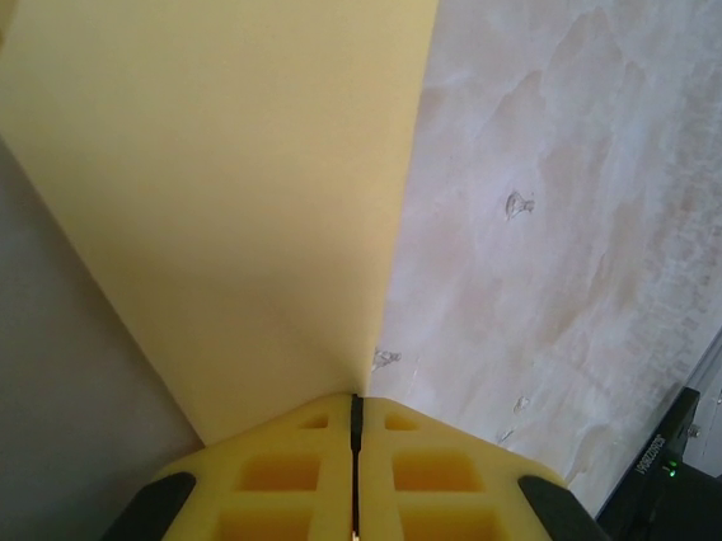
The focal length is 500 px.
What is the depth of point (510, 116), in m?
0.109
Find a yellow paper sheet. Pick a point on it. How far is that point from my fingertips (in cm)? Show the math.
Where the fingertips would meet: at (356, 422), depth ≈ 9.4 cm
Yellow paper sheet: at (204, 95), depth ≈ 5.6 cm
Ahead = object depth - fingertip depth = 5.6 - 9.4 = -3.8 cm
Right of the fingertips ≈ -1.7 cm
Down from the fingertips ≈ -5.0 cm
Straight-line distance = √(ahead² + right² + down²) = √((-3.8)² + (-1.7)² + (-5.0)²) = 6.5 cm
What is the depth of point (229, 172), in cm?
6.1
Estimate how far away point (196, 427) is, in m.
0.070
